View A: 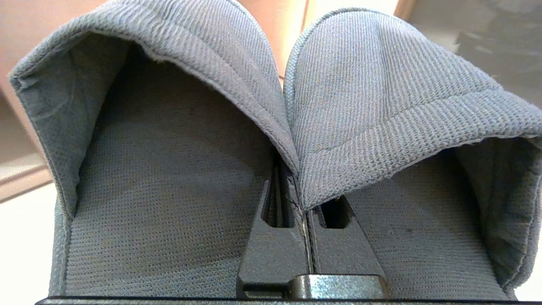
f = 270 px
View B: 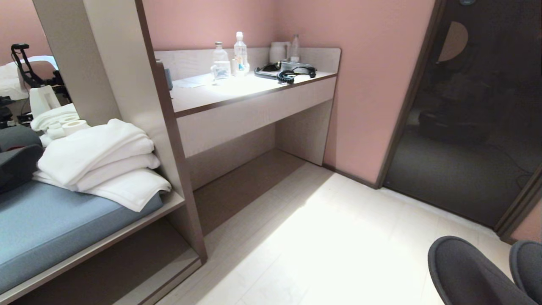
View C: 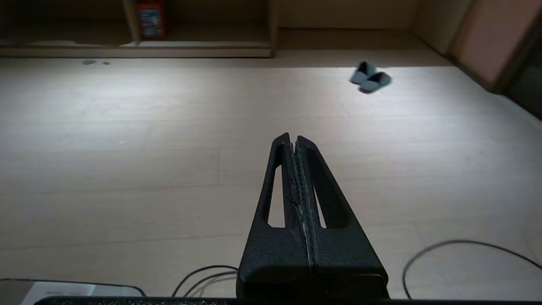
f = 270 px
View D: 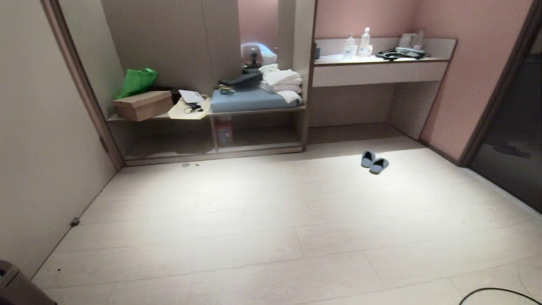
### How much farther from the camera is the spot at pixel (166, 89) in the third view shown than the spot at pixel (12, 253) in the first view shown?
71 cm

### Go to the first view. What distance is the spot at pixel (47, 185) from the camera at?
88 cm

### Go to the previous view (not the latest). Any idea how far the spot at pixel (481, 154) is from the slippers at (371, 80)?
68 cm

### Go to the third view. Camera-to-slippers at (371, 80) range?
158 cm

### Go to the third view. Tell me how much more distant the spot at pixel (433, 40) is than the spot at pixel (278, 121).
73 cm

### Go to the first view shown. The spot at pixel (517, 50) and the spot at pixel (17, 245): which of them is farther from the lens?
the spot at pixel (517, 50)

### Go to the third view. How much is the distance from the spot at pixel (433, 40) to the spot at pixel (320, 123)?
139 cm

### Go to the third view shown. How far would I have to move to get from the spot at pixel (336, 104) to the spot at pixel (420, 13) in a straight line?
136 cm

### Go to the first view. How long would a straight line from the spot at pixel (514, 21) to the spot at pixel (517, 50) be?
10 cm

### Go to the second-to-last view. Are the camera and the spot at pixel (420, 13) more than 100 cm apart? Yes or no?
yes

